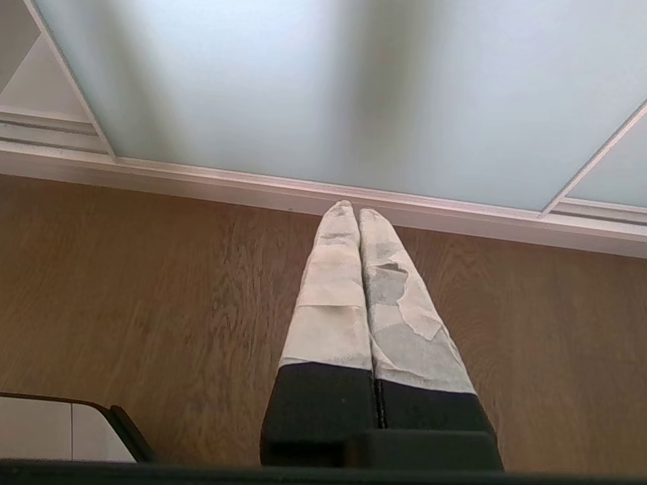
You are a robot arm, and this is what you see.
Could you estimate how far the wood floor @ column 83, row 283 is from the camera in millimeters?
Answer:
777 mm
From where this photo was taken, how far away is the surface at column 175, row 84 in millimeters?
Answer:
640 mm
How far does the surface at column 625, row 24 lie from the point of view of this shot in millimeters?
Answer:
492 mm
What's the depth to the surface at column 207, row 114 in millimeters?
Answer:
691 mm
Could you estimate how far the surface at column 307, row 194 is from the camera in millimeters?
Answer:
840 mm
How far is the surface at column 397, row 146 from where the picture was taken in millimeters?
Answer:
708 mm
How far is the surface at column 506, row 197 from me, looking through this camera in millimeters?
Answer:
802 mm
